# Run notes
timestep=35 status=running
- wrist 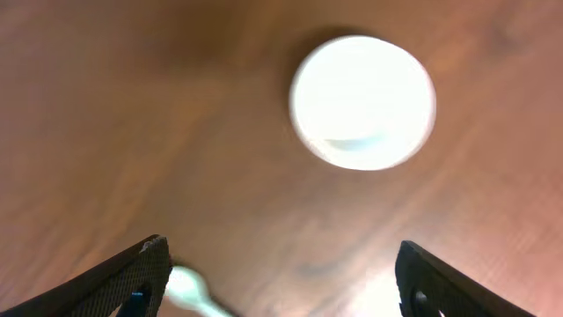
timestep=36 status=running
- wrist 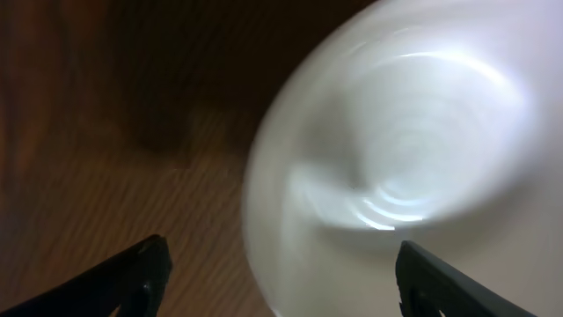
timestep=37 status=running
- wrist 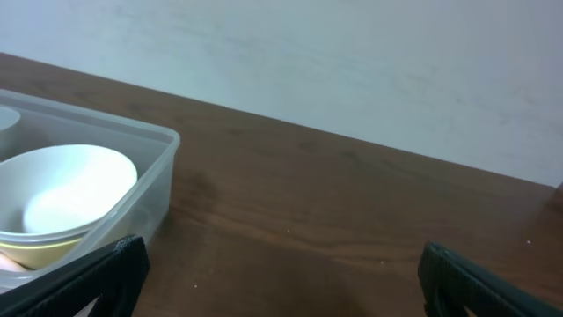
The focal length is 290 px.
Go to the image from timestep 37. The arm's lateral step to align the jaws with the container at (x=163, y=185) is 11.8 cm left.
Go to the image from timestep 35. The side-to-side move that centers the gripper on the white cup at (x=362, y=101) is 8.7 cm right.
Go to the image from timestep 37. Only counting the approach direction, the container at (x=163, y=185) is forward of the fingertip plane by 17.6 cm.
